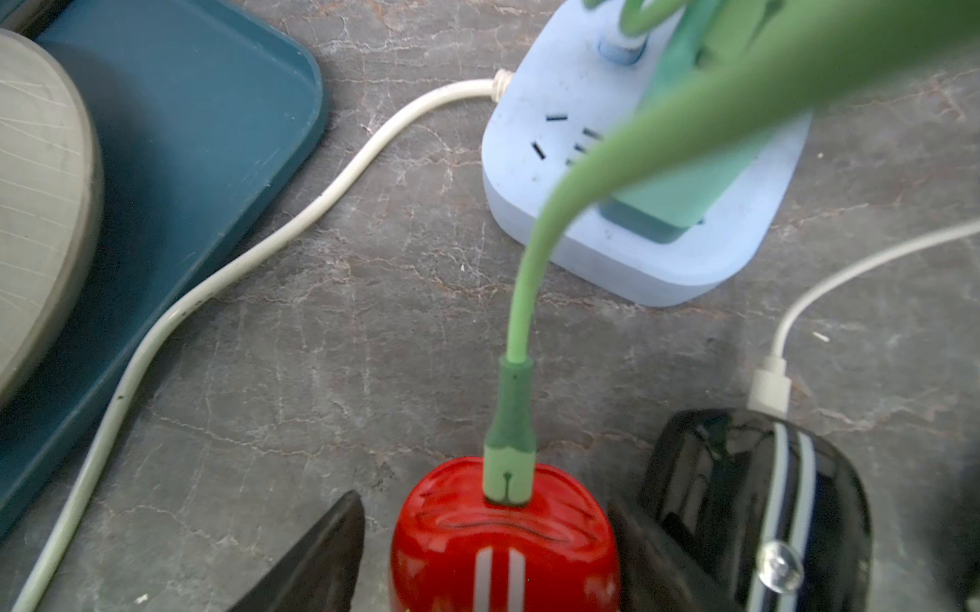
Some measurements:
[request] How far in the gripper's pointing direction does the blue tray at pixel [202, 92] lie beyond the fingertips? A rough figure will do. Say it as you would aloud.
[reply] five inches
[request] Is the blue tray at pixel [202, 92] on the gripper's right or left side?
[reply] left
